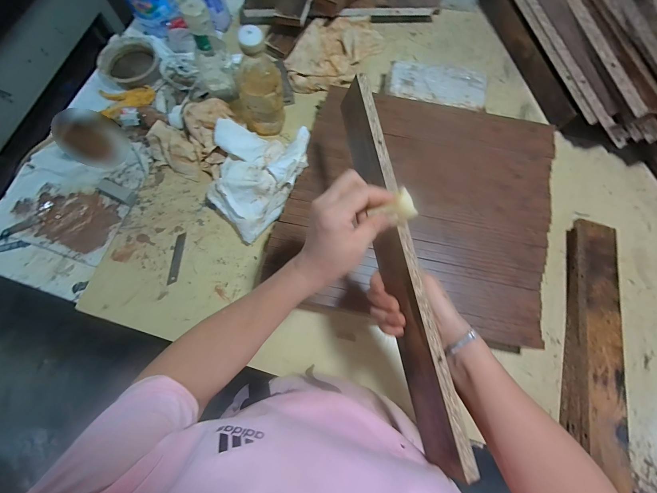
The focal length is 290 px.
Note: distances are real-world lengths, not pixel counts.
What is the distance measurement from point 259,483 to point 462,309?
0.39m

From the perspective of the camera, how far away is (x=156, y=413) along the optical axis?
269 mm

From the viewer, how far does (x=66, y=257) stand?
57.5cm

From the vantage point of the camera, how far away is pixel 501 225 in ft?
1.69

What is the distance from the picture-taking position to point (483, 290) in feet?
1.56

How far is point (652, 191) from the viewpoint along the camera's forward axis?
2.032 ft

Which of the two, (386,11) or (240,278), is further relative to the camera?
(386,11)

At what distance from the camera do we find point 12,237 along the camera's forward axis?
588 millimetres

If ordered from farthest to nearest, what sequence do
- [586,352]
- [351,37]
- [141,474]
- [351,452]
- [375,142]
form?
1. [351,37]
2. [586,352]
3. [375,142]
4. [351,452]
5. [141,474]

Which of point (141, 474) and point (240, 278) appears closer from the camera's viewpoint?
point (141, 474)

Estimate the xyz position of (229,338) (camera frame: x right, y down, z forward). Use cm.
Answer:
(-10.8, 10.1, 31.5)

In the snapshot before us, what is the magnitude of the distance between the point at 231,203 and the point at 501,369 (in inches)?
18.74

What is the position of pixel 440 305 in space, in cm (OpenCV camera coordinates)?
(12.3, 6.4, 31.7)

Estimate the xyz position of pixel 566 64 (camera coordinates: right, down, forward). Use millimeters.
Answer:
(486, -373, 588)

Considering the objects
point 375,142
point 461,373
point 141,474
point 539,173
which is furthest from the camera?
point 539,173

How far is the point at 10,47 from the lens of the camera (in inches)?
42.70

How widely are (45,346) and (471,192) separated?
7.060 ft

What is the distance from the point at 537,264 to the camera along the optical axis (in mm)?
493

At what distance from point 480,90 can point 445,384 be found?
60.1cm

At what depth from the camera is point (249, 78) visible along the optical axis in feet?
1.62

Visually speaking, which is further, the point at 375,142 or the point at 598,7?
the point at 598,7

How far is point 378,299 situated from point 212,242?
14.38 inches

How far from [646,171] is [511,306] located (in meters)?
0.51
